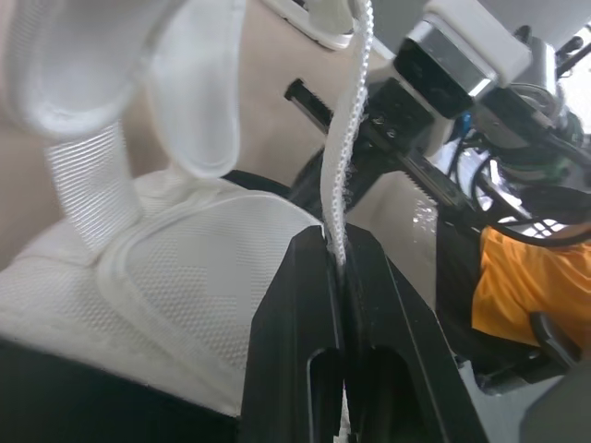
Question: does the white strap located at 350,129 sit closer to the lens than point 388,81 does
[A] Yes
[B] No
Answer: A

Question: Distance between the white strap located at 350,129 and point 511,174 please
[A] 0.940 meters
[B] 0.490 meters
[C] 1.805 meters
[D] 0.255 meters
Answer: D

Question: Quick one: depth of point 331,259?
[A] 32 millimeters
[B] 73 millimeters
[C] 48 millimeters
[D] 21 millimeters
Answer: B

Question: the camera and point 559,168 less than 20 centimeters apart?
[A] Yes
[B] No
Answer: B

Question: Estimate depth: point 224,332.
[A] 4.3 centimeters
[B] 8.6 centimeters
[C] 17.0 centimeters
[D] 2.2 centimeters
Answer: B

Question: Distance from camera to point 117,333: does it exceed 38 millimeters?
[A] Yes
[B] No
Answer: A

